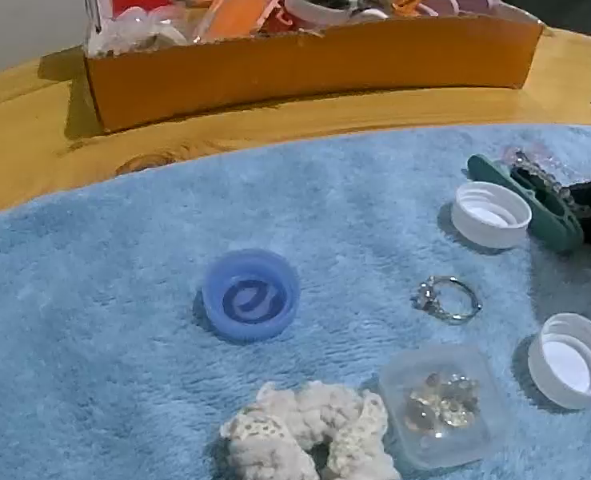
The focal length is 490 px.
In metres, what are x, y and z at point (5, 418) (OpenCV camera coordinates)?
(-0.093, 0.050, 0.129)

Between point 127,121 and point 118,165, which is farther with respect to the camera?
point 127,121

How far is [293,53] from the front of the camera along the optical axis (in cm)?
24.6

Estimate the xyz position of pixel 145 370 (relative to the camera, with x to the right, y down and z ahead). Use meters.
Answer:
(-0.047, 0.039, 0.143)

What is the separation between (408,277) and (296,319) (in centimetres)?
4.4

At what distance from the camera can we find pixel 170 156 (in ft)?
0.769

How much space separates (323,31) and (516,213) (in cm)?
13.2

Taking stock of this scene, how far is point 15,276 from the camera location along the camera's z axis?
0.171 metres

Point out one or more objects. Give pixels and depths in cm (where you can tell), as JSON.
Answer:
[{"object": "cream crocheted scrunchie", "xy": [306, 467], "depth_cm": 10.3}, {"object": "clear square case", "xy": [444, 403]}, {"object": "ring", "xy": [448, 298]}, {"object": "blue cap", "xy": [250, 303], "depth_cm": 16.0}, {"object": "orange cardboard box", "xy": [314, 58], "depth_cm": 25.3}]

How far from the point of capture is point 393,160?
0.225 m

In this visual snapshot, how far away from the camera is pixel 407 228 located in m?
0.192

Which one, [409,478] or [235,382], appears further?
[235,382]

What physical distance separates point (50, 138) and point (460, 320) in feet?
0.771

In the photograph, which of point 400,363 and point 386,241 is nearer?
point 400,363

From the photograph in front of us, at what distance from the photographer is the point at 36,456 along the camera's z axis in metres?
0.121

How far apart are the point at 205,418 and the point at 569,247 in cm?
15.9

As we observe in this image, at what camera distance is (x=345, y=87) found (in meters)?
0.281

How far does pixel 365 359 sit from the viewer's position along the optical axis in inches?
5.79
